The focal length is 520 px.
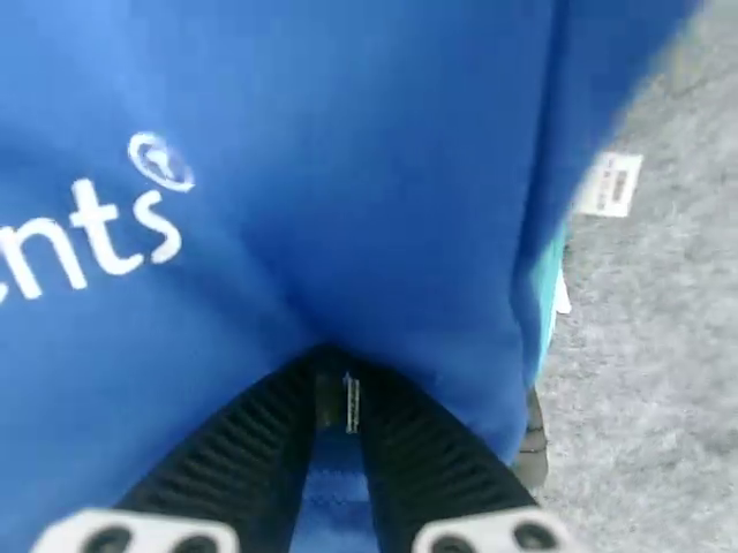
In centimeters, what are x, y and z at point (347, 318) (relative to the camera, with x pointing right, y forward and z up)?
(-0.8, 12.6, -1.0)

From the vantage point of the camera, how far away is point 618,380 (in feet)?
0.598

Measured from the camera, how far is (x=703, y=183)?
0.501 ft

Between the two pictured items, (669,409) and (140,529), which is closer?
(140,529)

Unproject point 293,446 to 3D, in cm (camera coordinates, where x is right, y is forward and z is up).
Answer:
(-1.7, 10.1, -3.3)

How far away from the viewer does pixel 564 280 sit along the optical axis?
0.550 feet

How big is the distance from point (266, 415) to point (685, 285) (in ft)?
0.451

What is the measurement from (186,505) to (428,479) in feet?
0.129

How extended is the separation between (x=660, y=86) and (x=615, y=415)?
0.112 metres

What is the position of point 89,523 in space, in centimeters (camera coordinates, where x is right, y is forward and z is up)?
(-4.0, 7.1, -3.4)

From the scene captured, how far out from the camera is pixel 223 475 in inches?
3.47

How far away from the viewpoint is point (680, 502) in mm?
205

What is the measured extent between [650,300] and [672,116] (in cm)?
5.8

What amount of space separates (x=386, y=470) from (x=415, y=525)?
1.4 cm

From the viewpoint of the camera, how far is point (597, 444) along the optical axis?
195 mm

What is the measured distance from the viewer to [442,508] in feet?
0.272

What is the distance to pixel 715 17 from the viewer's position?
0.441 ft

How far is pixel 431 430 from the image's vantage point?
102mm

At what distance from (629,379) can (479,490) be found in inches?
4.68

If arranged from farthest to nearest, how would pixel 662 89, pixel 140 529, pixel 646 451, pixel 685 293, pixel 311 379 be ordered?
pixel 646 451
pixel 685 293
pixel 662 89
pixel 311 379
pixel 140 529

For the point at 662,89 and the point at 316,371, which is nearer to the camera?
the point at 316,371

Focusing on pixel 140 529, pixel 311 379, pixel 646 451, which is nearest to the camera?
pixel 140 529
